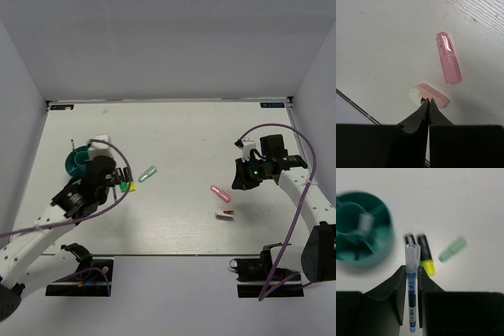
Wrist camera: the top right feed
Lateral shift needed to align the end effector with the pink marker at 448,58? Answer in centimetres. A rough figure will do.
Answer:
right: 3
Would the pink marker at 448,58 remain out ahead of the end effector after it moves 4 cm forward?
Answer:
yes
